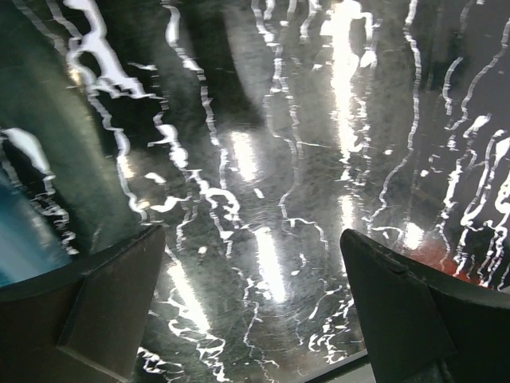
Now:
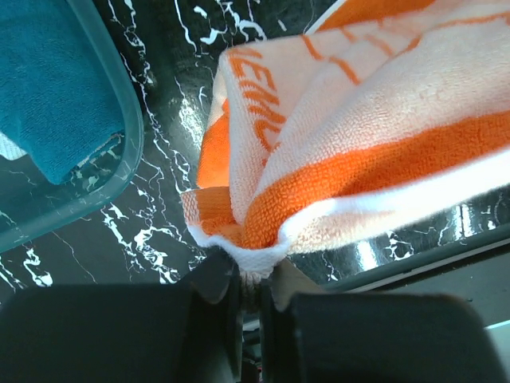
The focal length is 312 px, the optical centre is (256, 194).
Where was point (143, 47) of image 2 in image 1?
[62, 216]
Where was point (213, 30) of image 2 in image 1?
[170, 198]
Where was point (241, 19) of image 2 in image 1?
[210, 187]
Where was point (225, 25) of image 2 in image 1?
[187, 192]
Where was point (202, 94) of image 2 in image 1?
hidden
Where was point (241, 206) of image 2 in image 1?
out of view
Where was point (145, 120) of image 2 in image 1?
hidden
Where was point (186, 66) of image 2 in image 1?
[129, 235]
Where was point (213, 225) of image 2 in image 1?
moved
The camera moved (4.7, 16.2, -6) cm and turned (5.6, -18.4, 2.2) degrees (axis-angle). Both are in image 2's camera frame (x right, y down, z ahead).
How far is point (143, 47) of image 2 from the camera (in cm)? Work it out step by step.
Same point in image 1: (62, 216)
Lens distortion: small
With the camera's turn undone = (62, 216) rotated by (-5.6, 18.4, -2.2) degrees = (181, 247)
Disparity in y = 247 - 47 = 200 px
Pixels from centre = 247 - 194 = 53 px
Depth = (focal length · move down - pixels from centre · move ahead) / disparity = (312 · 16.2 - 53 · (-6)) / 200 = (5054.4 - (-318)) / 200 = 5372.4 / 200 = 26.9 cm
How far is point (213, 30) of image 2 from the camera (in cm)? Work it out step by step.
Same point in image 1: (170, 198)
Lens distortion: small
With the camera's turn undone = (170, 198) rotated by (-5.6, 18.4, -2.2) degrees = (273, 230)
Disparity in y = 230 - 30 = 200 px
Pixels from centre = 230 - 194 = 36 px
Depth = (focal length · move down - pixels from centre · move ahead) / disparity = (312 · 16.2 - 36 · (-6)) / 200 = (5054.4 - (-216)) / 200 = 5270.4 / 200 = 26.4 cm
